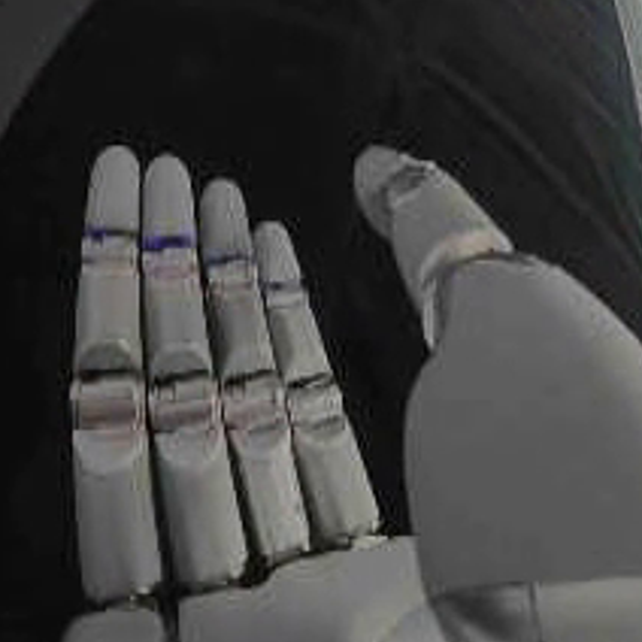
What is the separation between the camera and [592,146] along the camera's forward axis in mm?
1184

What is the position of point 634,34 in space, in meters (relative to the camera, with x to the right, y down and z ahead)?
(1.862, -1.420, 1.722)

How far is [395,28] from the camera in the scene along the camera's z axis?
2.680 feet

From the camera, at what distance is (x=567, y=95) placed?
1167 mm

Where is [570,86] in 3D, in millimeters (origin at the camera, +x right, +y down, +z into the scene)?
(903, -702, 1198)

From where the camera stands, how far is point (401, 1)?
84.6 cm

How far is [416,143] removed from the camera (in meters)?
0.778

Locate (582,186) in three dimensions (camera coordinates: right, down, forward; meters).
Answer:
(0.834, -0.350, 1.087)

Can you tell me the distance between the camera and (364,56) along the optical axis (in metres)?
0.758

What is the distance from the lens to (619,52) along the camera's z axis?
1.616 meters

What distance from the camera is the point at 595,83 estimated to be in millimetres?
1329

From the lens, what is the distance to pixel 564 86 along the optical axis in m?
1.168

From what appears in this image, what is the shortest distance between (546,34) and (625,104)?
27.87 inches
